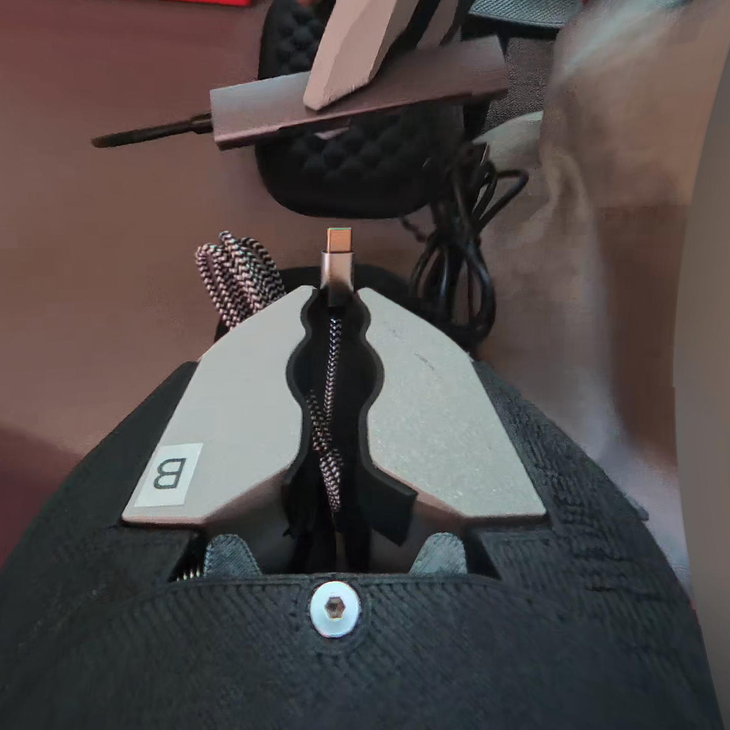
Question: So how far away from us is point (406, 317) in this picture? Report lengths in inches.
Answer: about 4.3 inches

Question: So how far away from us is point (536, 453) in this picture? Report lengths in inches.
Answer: about 3.0 inches

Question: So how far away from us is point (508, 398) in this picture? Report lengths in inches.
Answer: about 3.5 inches

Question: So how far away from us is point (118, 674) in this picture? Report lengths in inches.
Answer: about 1.8 inches

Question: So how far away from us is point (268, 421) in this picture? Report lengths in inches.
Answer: about 3.2 inches

